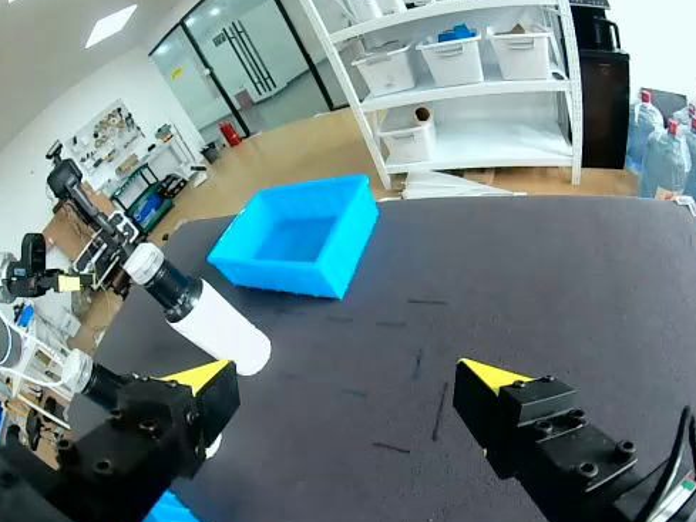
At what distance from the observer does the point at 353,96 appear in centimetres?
139.5

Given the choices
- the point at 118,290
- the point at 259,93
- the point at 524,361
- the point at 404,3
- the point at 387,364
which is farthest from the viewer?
the point at 259,93

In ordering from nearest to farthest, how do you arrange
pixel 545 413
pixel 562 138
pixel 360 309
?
pixel 545 413 → pixel 360 309 → pixel 562 138

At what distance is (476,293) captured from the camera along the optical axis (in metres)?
0.31

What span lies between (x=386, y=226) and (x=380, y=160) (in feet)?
4.46

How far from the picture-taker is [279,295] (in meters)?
0.43

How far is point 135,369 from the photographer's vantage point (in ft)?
1.49

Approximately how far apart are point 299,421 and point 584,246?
0.38 meters

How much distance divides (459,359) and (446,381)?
0.03 m

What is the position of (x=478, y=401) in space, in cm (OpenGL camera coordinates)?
(4.2, -4.5, -8.3)

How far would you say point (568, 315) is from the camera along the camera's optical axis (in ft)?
0.79

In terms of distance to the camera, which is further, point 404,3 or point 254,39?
point 254,39

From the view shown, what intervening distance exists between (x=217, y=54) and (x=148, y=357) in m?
4.25

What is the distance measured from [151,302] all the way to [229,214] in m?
2.16

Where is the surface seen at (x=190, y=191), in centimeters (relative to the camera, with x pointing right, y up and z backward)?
(-220.1, 96.4, -370.5)

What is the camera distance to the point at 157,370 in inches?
16.82

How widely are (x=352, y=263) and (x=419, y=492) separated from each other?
281 millimetres

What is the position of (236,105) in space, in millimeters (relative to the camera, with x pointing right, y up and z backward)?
(-1638, 2258, -3770)

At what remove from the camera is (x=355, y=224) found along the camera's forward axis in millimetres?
391

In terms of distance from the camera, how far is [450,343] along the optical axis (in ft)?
0.93

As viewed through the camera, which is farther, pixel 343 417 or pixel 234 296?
pixel 234 296

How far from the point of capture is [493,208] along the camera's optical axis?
1.225 feet
